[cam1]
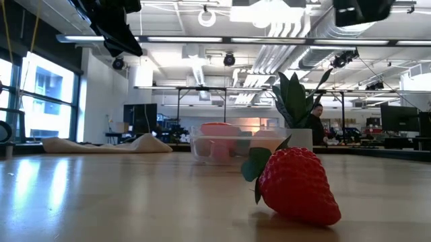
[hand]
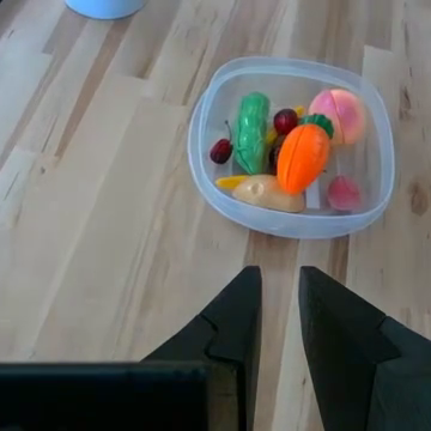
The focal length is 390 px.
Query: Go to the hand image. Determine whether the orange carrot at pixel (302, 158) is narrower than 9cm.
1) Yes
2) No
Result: 1
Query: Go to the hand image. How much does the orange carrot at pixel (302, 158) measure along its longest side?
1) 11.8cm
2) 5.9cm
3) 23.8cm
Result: 2
